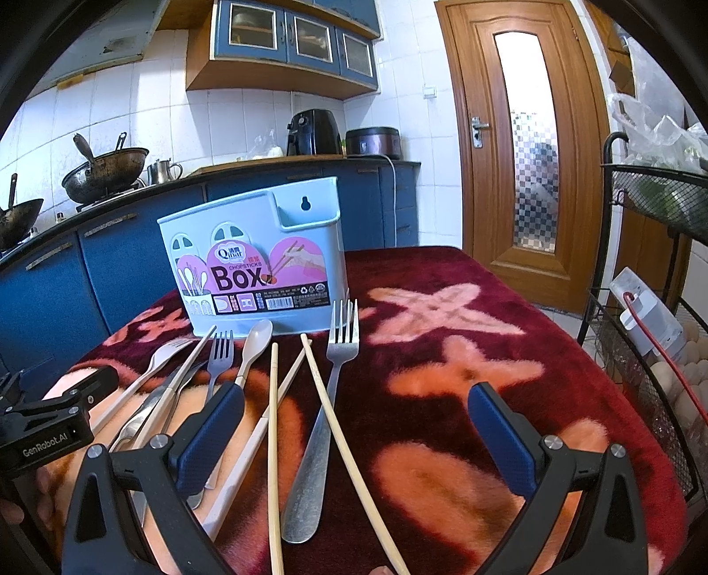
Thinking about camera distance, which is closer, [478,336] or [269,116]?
[478,336]

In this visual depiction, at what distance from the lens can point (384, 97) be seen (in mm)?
1319

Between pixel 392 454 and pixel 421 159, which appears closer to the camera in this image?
pixel 392 454

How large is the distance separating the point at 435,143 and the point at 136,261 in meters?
1.523

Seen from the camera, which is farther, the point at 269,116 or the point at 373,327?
the point at 269,116

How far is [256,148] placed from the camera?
97.7cm

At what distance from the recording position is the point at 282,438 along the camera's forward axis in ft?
0.451

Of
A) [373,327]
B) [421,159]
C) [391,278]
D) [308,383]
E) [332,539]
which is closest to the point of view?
[332,539]

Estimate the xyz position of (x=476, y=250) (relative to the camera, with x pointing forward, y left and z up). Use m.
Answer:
(1.437, -0.702, 0.329)

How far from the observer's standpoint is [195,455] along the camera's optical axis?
0.063 meters

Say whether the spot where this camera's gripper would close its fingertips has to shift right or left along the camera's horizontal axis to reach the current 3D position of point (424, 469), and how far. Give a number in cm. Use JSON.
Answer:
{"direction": "right", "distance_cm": 3.2}

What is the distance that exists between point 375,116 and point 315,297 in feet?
5.582

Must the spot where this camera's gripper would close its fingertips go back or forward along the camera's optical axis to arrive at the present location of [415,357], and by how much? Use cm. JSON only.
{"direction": "forward", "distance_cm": 6.5}

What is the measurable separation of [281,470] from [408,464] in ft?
0.212

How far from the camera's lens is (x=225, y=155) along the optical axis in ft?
3.429

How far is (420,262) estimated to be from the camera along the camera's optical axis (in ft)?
1.373

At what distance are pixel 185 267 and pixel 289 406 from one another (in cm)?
18.5

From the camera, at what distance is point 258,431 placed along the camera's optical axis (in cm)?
13.6

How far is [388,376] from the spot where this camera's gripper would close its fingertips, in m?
0.055

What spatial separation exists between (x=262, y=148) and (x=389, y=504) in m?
1.247

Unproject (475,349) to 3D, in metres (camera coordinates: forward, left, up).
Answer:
(0.192, -0.092, -0.032)

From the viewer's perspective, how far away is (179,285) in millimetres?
251

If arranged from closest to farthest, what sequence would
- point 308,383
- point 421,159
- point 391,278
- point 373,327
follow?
point 308,383, point 373,327, point 391,278, point 421,159

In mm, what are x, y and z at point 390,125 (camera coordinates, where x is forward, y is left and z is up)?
(1401, -221, 1126)

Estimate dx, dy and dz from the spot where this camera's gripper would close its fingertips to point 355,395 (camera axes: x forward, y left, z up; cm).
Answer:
(3.6, 0.1, -1.9)

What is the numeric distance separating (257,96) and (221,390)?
1562 millimetres

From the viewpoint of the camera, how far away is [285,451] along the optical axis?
12.9cm
